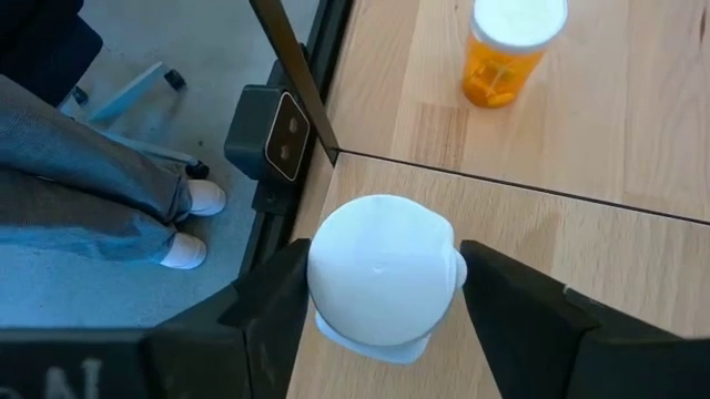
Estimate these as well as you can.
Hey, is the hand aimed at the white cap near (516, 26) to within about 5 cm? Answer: No
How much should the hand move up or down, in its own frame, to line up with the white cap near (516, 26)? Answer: Move 7.4 cm up.
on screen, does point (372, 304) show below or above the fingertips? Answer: Point (372, 304) appears below the fingertips in the image.
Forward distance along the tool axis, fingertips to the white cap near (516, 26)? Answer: 9.8 cm or so.
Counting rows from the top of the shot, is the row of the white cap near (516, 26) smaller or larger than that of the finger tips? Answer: The row number is smaller for the white cap near (516, 26).
